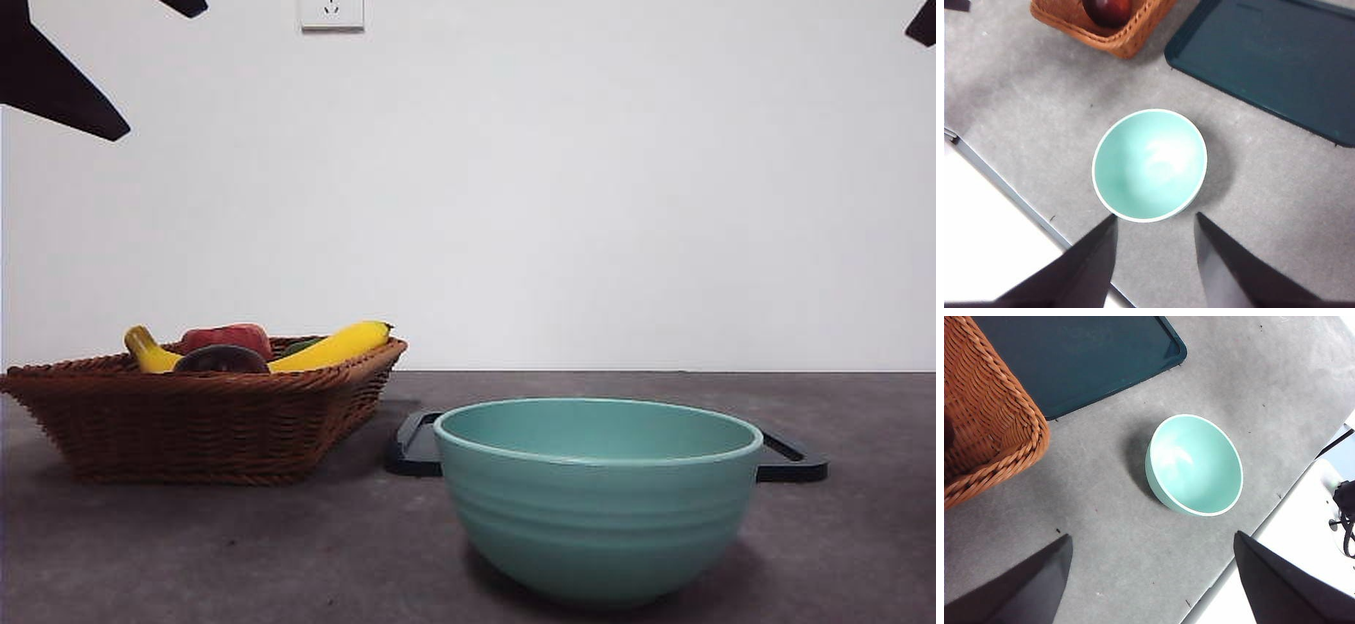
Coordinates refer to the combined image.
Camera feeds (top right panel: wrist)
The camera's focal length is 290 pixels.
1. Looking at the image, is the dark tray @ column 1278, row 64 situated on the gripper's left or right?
right
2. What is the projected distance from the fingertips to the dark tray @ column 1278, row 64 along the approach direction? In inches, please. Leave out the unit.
10
